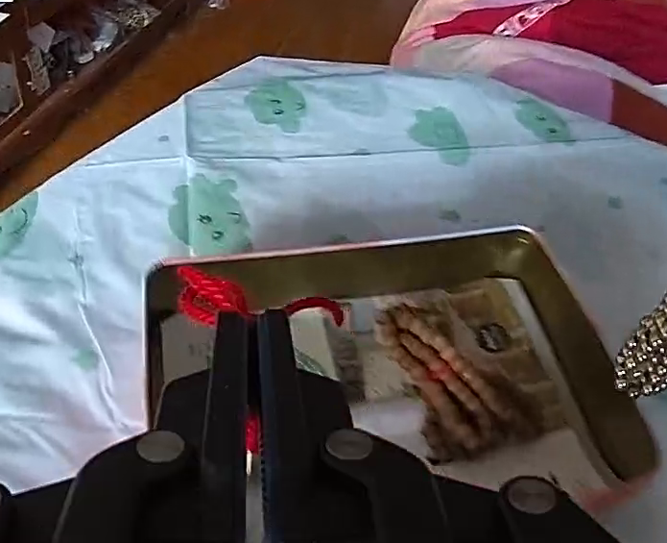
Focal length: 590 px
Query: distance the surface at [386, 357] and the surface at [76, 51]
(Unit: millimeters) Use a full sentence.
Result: The distance of the surface at [386, 357] from the surface at [76, 51] is about 1406 mm.
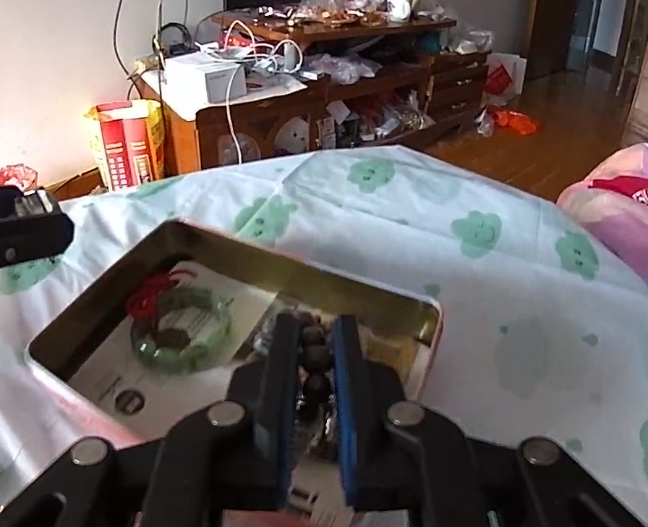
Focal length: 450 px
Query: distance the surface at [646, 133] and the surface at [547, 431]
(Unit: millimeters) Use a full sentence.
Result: The distance of the surface at [646, 133] from the surface at [547, 431] is about 2947 mm.
